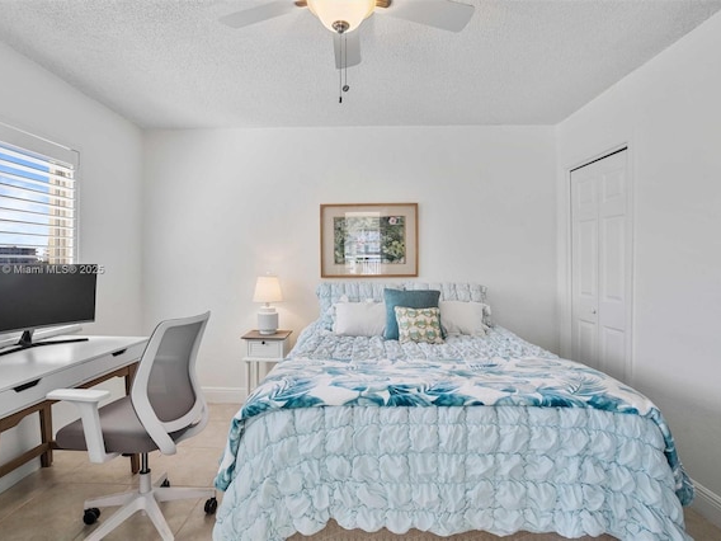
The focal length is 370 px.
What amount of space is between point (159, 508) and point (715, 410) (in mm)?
2935

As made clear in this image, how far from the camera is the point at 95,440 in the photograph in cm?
156

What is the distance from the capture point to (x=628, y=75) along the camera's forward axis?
2.69 metres

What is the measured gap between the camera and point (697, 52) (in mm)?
2167

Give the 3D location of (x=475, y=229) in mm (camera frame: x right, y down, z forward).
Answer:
(1096, -397, 3629)

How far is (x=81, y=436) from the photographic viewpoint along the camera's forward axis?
1.65 metres

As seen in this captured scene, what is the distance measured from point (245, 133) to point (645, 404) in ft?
11.7

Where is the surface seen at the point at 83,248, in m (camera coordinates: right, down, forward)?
(-2.16, -0.17, 2.84)

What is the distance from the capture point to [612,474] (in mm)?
1438

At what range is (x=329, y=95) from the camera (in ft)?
9.56

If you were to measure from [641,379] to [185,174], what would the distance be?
161 inches

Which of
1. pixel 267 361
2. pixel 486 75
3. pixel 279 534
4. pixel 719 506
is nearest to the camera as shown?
pixel 279 534

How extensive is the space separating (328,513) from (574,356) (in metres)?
2.87

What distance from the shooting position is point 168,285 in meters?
3.59

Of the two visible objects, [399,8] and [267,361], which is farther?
[267,361]

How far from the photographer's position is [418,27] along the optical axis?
2090mm

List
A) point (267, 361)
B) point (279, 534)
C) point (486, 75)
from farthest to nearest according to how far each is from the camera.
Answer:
point (267, 361)
point (486, 75)
point (279, 534)

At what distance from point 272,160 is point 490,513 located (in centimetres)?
324

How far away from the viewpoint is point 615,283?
2890 mm

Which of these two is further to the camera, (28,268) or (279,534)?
(28,268)

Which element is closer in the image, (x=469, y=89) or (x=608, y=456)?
(x=608, y=456)

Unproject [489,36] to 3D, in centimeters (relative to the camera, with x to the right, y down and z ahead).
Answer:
(74, -135, 218)

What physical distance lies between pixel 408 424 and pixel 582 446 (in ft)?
2.15
